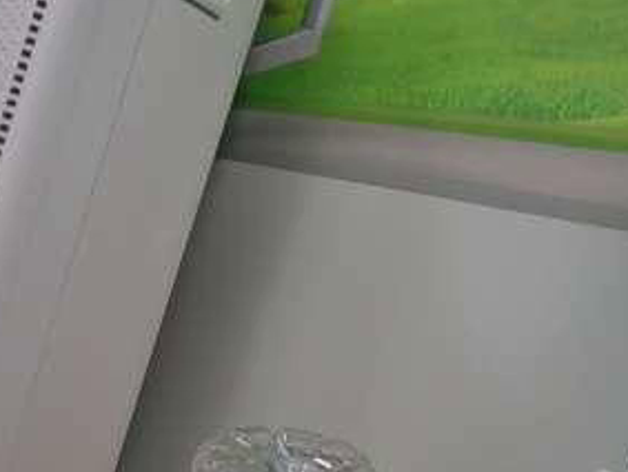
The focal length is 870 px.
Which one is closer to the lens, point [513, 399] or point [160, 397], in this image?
point [513, 399]
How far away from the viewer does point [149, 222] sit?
105.3 centimeters
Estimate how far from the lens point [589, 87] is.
104.0 centimeters
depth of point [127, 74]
99.4 centimeters
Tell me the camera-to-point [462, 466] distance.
100.6 centimeters
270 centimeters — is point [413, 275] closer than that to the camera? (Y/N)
Y
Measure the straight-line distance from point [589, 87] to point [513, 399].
36.6 centimeters
